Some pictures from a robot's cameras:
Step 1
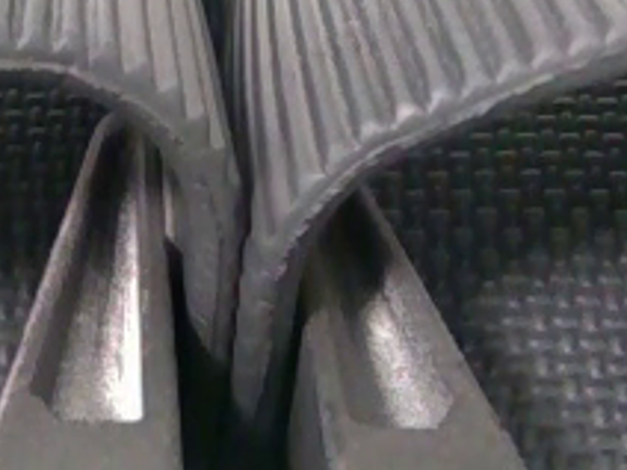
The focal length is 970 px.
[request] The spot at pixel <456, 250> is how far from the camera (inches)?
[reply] 4.7
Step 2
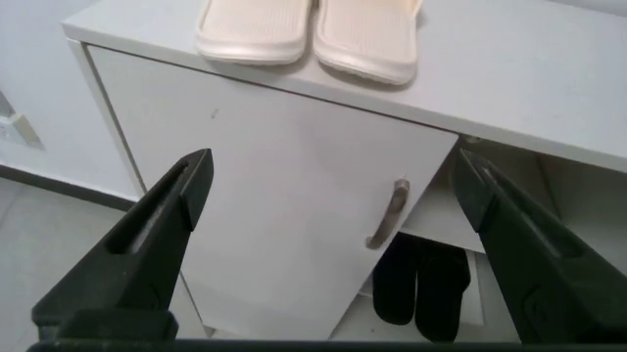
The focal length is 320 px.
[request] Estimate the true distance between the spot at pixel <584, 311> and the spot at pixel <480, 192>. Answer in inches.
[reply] 1.8
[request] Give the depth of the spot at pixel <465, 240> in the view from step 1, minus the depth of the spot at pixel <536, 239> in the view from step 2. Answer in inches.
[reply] 1.5
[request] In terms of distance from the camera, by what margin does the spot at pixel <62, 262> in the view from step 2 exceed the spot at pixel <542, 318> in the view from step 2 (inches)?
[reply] 29.0
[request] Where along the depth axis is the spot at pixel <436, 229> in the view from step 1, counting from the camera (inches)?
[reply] 4.6
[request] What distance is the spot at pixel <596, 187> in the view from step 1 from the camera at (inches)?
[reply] 5.1
